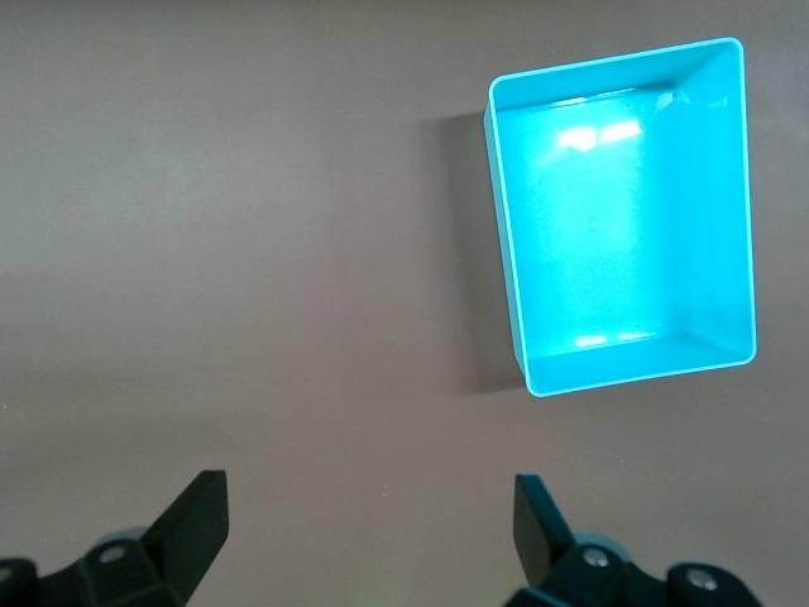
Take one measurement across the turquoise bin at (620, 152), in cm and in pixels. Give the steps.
True span ≈ 32.6 cm
Edges: (609, 58), (651, 377)
Span in pixels = √((651 - 609)² + (377 - 58)²) = 322 px
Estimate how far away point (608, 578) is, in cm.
9.7
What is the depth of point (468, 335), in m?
0.609
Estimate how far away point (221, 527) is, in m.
0.145
